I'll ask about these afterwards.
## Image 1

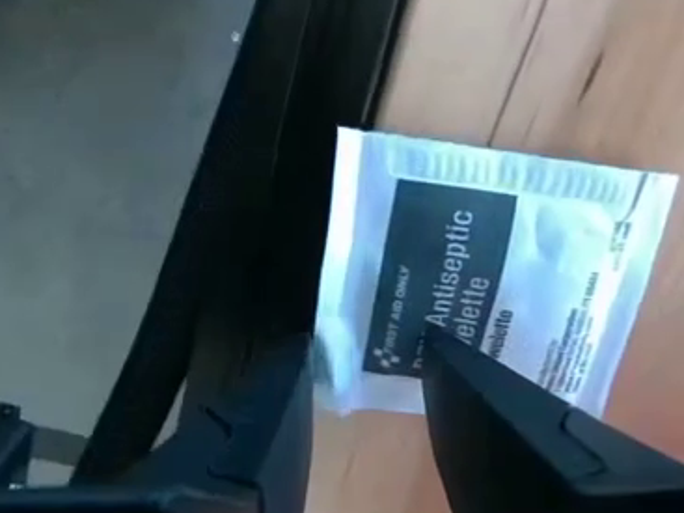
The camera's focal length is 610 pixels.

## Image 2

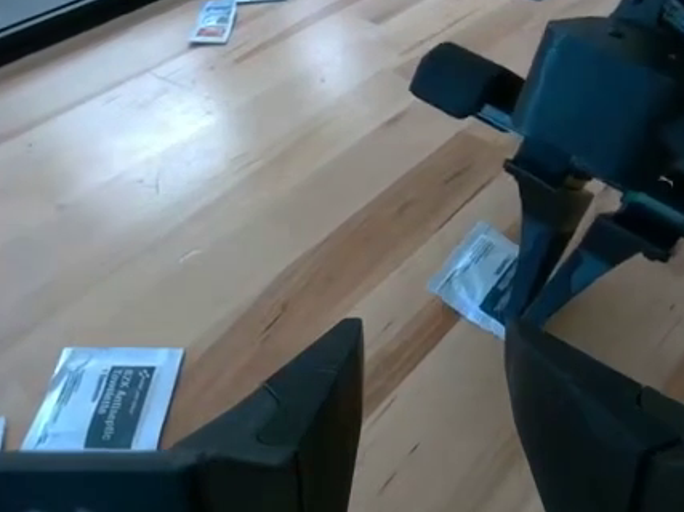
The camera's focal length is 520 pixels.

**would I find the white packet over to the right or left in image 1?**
right

